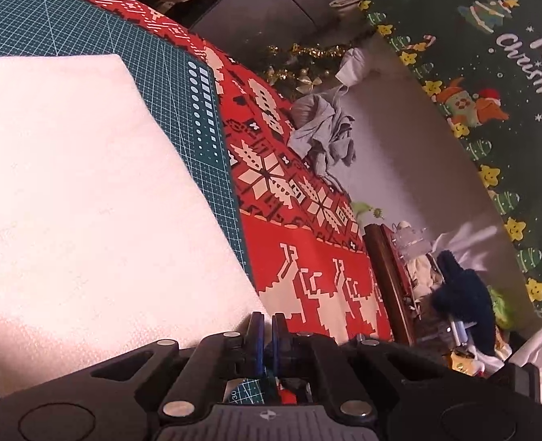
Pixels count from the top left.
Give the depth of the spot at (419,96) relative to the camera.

1012 mm

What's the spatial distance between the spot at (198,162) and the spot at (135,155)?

115 mm

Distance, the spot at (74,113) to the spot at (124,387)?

126 mm

